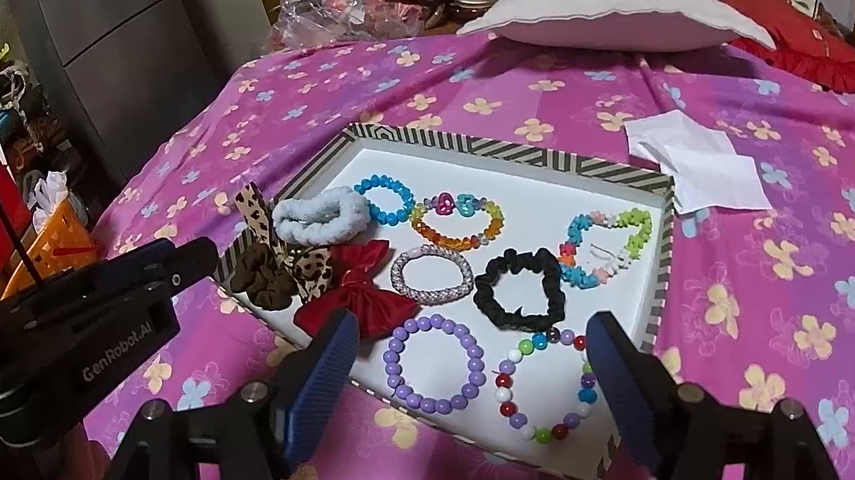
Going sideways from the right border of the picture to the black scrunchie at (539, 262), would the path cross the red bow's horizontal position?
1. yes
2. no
2. no
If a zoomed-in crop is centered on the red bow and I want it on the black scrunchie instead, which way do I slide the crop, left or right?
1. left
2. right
2. right
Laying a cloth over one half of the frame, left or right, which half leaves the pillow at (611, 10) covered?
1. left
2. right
2. right
